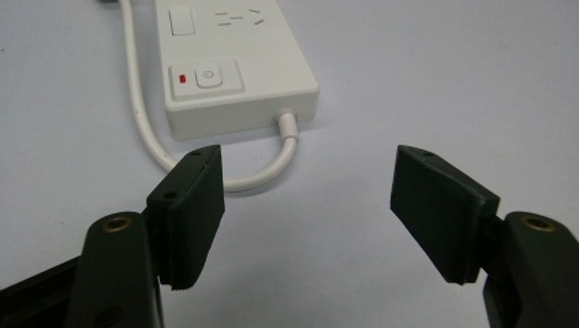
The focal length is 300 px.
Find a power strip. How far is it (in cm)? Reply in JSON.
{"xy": [238, 77], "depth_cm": 16.5}
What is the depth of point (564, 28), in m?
0.287
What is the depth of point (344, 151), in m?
0.176
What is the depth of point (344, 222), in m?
0.151
